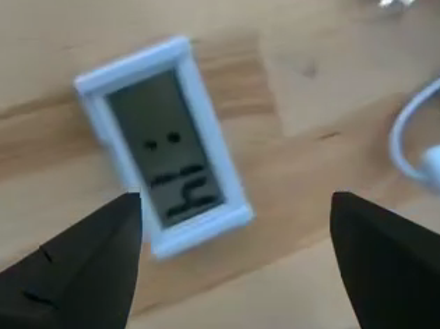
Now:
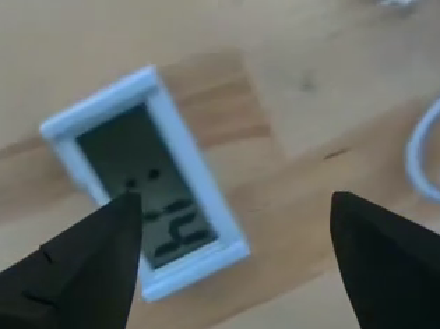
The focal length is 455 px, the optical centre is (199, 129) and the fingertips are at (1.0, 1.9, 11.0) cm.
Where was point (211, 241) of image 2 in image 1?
[219, 205]
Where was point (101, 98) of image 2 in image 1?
[135, 59]
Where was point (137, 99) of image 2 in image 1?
[168, 64]
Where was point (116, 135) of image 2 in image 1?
[145, 96]
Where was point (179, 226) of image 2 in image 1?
[191, 189]
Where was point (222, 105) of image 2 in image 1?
[237, 81]
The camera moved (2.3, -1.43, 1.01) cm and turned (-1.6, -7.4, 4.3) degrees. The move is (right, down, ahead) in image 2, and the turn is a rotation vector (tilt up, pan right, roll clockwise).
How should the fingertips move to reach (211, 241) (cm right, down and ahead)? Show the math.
Match in image 1: (219, 205)
Lens distortion: small
Without the rotation = (219, 205) rotated by (1.6, 7.4, -4.3) degrees = (284, 189)
Disparity in x = 284 − 211 = 73 px
Pixels from centre = 284 − 199 = 85 px
Depth = (focal length × move right − pixels from centre × move ahead) / disparity = (455 × 2.3 − 85 × 1.01) / 73 = (1046.5 − 85.85) / 73 = 960.65 / 73 = 13.2 cm
Right of the camera = (x − centre x) × depth / focal length = (211 − 199) × 13.2 / 455 = 0.3 cm
Down from the camera = (y − centre y) × depth / focal length = (241 − 129) × 13.2 / 455 = 3.2 cm
From the fingertips = (right, down, depth) − fingertips = (0.3, 3.2, 13.2) − (1.0, 1.9, 11.0) = (-0.7, 1.3, 2.2) cm
Would closing now pinch that exact spot? no
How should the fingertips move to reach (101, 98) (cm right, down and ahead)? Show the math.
Match in image 1: (135, 59)
Lens distortion: small
Without the rotation = (135, 59) rotated by (1.6, 7.4, -4.3) degrees = (188, 50)
Disparity in x = 188 − 101 = 87 px
Pixels from centre = 188 − 199 = -11 px
Depth = (focal length × move right − pixels from centre × move ahead) / disparity = (455 × 2.3 − (-11) × 1.01) / 87 = (1046.5 − (-11.11)) / 87 = 1057.61 / 87 = 12.2 cm
Right of the camera = (x − centre x) × depth / focal length = (101 − 199) × 12.2 / 455 = -2.6 cm
Down from the camera = (y − centre y) × depth / focal length = (98 − 129) × 12.2 / 455 = -0.8 cm
From the fingertips = (right, down, depth) − fingertips = (-2.6, -0.8, 12.2) − (1.0, 1.9, 11.0) = (-3.6, -2.7, 1.2) cm
Would closing now pinch that exact spot? no
